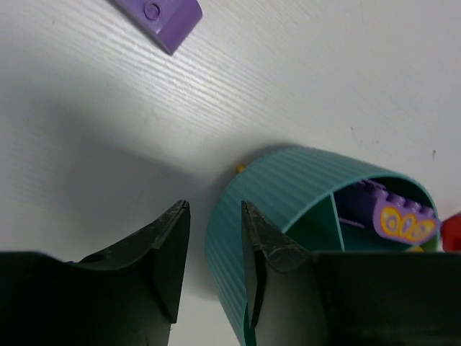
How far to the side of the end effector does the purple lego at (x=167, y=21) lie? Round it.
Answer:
3 cm to the left
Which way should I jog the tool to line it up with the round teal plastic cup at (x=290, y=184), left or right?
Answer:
right
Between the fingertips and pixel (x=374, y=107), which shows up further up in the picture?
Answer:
pixel (x=374, y=107)
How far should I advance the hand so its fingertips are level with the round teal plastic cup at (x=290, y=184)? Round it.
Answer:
2 cm
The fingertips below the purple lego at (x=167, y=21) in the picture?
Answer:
yes
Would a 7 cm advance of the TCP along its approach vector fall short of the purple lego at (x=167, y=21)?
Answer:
yes
